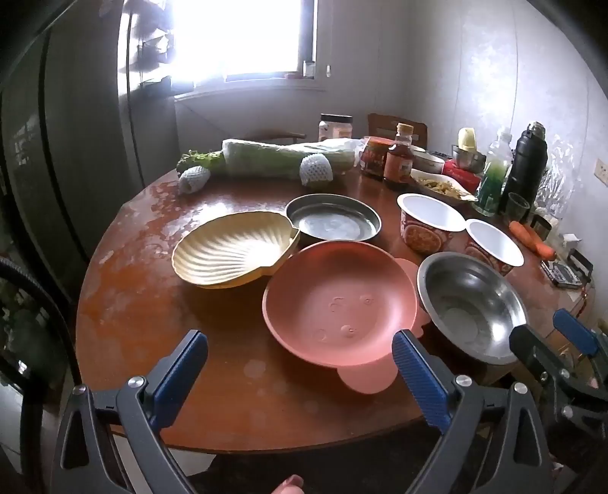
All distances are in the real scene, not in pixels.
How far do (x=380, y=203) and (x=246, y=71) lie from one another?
4.380ft

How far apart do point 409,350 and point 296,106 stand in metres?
1.482

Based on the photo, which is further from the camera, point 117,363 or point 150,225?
point 150,225

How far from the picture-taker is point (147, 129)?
732 millimetres

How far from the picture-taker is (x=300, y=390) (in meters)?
0.161

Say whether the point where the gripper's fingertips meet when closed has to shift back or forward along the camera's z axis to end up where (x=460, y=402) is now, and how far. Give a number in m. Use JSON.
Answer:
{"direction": "back", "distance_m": 0.078}

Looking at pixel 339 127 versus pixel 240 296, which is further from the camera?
pixel 339 127

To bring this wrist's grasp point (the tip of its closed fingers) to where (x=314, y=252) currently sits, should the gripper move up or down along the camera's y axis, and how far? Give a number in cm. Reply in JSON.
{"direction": "up", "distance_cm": 4.8}

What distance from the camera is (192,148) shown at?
1.196 m

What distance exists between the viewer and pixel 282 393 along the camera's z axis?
0.158 m

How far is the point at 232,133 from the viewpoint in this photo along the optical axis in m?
1.213

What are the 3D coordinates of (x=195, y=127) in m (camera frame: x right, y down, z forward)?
(-0.645, -0.829, 1.124)

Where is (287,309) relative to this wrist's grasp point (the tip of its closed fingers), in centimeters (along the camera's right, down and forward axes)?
(-1.3, 0.4, 7.4)

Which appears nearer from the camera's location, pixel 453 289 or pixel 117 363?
pixel 117 363

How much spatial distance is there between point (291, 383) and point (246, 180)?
42.4 cm

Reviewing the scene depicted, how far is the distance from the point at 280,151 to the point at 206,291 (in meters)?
0.324

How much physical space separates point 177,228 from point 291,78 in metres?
1.304

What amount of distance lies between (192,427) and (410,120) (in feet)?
5.325

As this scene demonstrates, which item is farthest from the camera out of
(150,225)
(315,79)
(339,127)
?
(315,79)

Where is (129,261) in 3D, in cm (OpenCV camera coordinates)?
(-24.1, -0.5, 26.2)

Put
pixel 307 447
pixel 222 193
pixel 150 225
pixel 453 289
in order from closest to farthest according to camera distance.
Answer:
1. pixel 307 447
2. pixel 453 289
3. pixel 150 225
4. pixel 222 193

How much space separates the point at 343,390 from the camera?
0.160 meters

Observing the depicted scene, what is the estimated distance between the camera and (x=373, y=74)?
105.9 cm

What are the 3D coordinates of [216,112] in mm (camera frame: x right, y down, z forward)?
(-510, -911, 1105)

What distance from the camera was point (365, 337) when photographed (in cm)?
19.4

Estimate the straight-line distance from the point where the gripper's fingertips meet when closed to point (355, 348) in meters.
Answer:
0.077

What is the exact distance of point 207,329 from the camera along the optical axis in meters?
0.197
